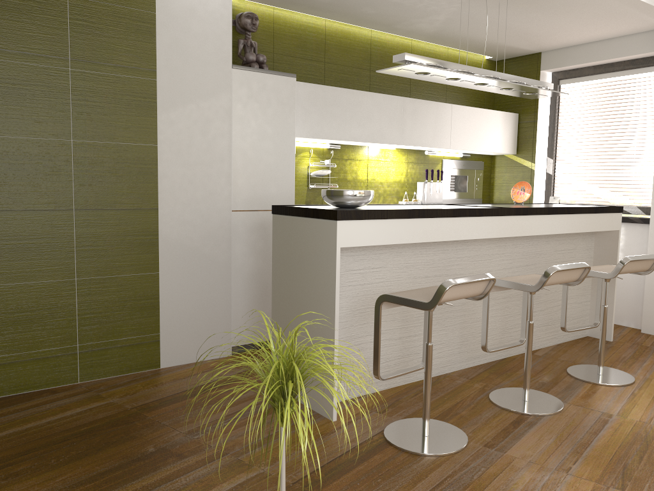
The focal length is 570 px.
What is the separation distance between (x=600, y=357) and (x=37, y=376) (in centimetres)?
362

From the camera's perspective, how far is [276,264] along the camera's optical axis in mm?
3443

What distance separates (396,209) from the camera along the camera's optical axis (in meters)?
3.17

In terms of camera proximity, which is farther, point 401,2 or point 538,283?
point 401,2

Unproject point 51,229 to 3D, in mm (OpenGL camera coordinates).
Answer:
(-1637, 93, -3364)

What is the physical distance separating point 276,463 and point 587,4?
13.1 ft

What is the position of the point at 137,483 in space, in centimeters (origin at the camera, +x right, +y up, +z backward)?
(-80, -100, -239)

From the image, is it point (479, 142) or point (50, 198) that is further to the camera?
point (479, 142)

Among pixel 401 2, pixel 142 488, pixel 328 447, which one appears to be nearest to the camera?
pixel 142 488

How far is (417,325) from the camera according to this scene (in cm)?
365

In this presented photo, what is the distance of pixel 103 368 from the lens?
362 cm

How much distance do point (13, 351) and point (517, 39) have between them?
4.91 metres

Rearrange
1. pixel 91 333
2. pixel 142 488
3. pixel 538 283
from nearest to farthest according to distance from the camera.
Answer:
pixel 142 488 < pixel 538 283 < pixel 91 333

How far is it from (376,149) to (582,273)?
2613mm

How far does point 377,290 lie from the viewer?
3.41 m

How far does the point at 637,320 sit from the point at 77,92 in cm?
498

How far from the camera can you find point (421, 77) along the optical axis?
376 centimetres

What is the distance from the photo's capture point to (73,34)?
10.9ft

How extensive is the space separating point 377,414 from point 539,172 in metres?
3.92

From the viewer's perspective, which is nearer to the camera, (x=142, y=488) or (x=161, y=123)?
(x=142, y=488)

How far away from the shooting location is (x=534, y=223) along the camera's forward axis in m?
3.95

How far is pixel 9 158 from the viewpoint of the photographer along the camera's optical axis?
3.20 m

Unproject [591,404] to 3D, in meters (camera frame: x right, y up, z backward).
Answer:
(1.56, -0.94, -3.36)
